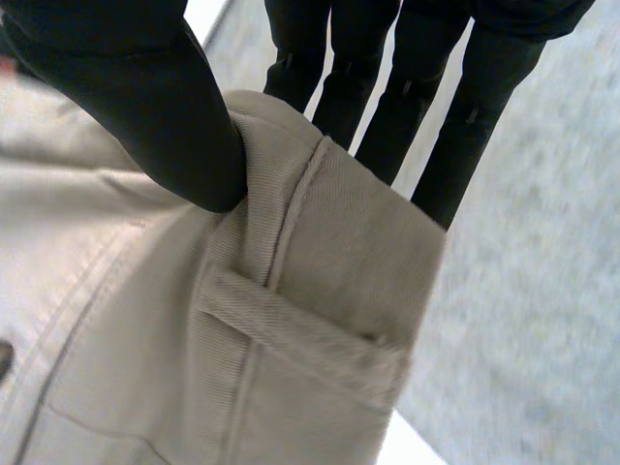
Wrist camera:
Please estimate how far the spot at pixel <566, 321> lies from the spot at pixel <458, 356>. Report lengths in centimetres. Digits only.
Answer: 15.4
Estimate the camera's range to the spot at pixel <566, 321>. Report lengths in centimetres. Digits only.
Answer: 51.4
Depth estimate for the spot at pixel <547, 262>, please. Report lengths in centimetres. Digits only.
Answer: 52.9
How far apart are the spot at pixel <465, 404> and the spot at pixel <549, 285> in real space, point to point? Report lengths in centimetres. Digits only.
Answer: 21.6
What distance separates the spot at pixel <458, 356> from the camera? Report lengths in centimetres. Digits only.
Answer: 58.1
